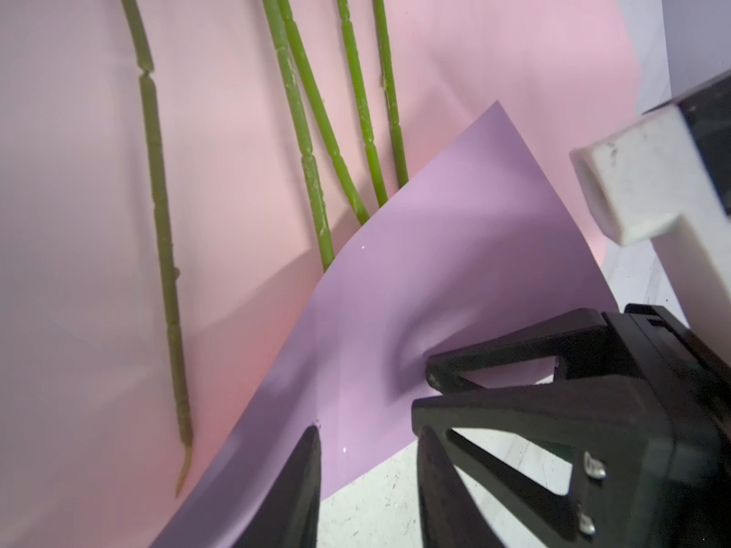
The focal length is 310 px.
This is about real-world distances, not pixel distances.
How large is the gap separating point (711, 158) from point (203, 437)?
0.173 meters

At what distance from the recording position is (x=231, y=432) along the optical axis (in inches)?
4.74

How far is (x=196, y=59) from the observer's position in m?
0.113

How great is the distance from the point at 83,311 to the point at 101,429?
0.036 metres

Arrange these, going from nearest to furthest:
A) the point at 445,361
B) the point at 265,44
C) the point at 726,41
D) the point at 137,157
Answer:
1. the point at 137,157
2. the point at 265,44
3. the point at 445,361
4. the point at 726,41

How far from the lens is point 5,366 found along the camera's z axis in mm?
90

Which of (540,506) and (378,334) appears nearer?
(540,506)

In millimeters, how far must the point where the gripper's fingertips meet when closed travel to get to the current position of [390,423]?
67

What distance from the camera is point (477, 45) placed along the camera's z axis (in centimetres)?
19.2

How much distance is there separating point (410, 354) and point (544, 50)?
243mm

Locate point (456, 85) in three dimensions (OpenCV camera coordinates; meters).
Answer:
(0.055, -0.106, 0.182)

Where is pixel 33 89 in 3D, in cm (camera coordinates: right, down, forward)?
(-9.7, -5.1, 9.2)

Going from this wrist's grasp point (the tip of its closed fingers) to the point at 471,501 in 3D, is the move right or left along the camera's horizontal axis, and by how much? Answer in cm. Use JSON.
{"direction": "right", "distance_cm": 2.1}

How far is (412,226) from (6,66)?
5.59 inches

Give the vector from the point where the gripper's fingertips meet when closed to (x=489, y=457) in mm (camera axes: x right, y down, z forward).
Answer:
(48, 19, 28)

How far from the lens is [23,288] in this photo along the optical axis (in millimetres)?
92

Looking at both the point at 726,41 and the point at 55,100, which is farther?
the point at 726,41

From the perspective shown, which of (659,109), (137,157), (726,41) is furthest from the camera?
(726,41)

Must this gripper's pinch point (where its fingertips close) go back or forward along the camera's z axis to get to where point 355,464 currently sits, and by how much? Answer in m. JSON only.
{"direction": "forward", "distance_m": 0.053}

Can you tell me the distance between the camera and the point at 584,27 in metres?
0.268

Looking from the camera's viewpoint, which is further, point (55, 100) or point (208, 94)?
point (208, 94)

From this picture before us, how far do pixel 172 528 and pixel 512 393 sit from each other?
0.416 ft

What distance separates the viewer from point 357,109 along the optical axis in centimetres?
14.7

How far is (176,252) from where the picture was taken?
0.111 meters

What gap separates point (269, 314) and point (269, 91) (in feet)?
0.280

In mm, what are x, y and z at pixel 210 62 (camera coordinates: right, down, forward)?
(-57, -74, 115)

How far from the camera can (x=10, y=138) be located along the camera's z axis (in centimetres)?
9.0
